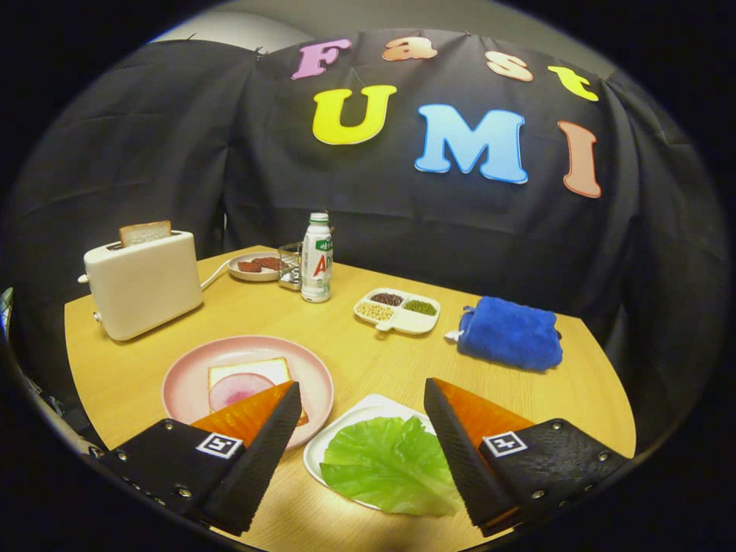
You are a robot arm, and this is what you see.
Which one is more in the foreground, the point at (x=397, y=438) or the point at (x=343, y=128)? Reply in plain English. The point at (x=397, y=438) is in front.
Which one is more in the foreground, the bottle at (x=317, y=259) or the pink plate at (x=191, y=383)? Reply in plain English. The pink plate is in front.
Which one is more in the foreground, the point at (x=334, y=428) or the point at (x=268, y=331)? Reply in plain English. The point at (x=334, y=428) is in front.
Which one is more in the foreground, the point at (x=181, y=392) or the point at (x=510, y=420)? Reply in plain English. The point at (x=510, y=420) is in front.
